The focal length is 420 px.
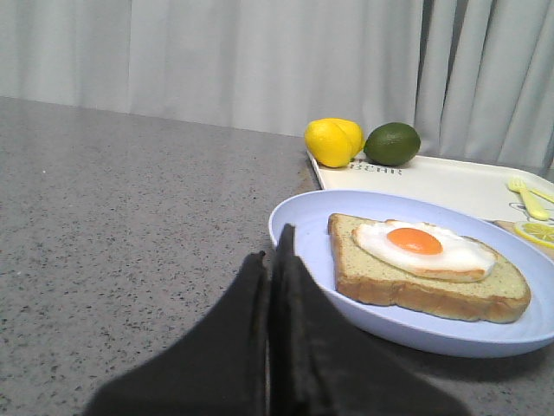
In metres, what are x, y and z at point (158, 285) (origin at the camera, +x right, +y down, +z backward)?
(-0.079, 0.065, -0.285)

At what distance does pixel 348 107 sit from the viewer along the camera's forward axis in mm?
785

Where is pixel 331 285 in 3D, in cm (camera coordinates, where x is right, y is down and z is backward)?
(3.9, 6.9, -30.2)

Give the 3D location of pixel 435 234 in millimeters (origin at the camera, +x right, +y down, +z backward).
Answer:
(129, 37, -347)

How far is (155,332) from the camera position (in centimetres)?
24.2

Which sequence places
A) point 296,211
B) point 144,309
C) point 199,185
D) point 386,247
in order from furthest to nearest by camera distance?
point 199,185 > point 296,211 > point 386,247 > point 144,309

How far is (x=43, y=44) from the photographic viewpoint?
0.722 m

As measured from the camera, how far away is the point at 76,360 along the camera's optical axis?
0.704 ft

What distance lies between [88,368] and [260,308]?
157mm

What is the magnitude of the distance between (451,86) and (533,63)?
14.6cm

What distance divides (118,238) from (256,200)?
0.524ft

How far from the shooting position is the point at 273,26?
731mm

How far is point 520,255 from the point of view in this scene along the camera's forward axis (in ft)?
1.174

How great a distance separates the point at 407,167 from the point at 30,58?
2.155 feet

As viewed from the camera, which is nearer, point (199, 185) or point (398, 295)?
point (398, 295)

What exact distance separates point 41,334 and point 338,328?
207 millimetres

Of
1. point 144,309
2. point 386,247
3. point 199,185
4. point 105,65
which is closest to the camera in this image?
point 144,309

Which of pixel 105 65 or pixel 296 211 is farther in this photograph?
pixel 105 65

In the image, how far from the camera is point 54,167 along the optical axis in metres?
0.469

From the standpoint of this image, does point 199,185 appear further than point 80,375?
Yes

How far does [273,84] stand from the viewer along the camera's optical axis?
766 mm

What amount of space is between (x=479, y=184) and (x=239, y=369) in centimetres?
65.3

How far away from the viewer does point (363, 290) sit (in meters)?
0.285
